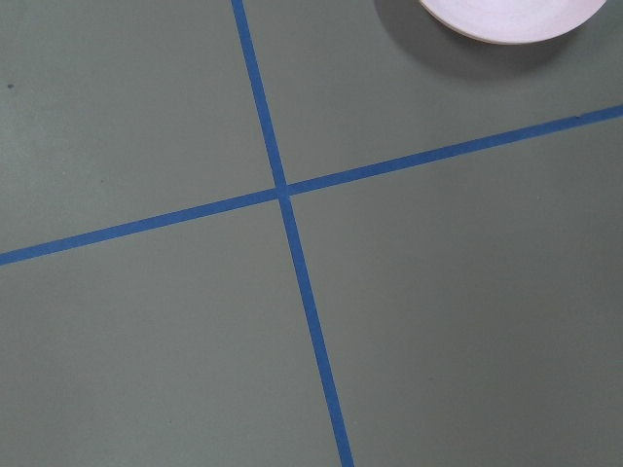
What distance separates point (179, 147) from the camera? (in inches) 15.7
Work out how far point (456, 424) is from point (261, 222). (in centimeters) 23.7
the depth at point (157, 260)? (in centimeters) 39.2
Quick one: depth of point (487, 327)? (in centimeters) 38.4
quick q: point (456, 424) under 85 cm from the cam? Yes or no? Yes.
